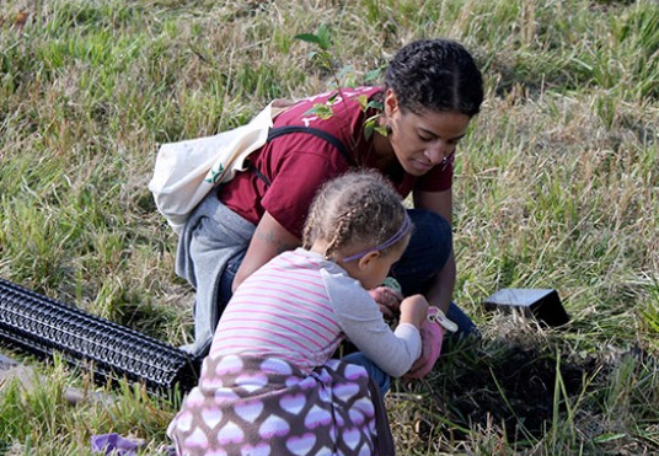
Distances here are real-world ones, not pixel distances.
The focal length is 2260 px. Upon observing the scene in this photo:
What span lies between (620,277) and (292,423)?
120 inches

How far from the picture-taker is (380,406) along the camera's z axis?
252 inches

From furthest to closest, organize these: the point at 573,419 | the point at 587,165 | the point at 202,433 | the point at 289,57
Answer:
the point at 289,57, the point at 587,165, the point at 573,419, the point at 202,433

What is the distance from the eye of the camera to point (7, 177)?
9638 mm

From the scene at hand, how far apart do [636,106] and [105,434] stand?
5.29 m

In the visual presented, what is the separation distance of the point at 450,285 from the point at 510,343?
13.7 inches

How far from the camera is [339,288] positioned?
630 centimetres

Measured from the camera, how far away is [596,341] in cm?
810

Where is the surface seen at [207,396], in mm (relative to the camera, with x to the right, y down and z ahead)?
(-328, 451, 6064)

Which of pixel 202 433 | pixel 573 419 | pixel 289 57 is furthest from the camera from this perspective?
pixel 289 57

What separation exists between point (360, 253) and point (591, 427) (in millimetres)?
1204

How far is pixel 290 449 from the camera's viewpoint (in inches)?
232

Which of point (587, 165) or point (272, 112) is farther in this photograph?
point (587, 165)

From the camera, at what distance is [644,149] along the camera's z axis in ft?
33.6

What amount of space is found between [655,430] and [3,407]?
6.92 ft

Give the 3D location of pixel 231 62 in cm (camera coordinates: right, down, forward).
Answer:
(-49, -84, 1145)

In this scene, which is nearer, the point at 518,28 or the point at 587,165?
the point at 587,165

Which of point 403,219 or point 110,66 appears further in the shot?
point 110,66

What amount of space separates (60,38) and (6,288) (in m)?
4.01

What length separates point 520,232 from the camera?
898 cm

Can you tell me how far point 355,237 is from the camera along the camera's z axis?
6371 millimetres

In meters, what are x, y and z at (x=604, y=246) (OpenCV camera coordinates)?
(1.10, 0.07, 9.04)

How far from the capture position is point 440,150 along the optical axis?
694cm
